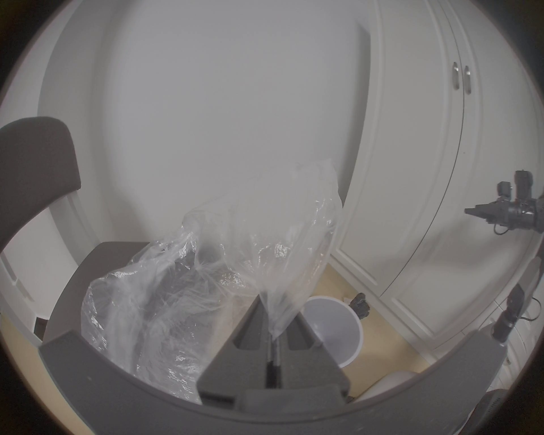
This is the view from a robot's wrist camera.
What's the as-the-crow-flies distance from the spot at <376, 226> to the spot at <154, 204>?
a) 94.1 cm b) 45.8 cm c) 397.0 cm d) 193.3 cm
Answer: a) 94.1 cm
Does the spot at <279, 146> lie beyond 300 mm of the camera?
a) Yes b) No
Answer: a) Yes
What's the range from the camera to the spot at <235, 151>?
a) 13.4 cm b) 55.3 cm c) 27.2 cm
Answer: b) 55.3 cm
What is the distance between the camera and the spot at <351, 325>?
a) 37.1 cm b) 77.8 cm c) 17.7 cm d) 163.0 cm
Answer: a) 37.1 cm
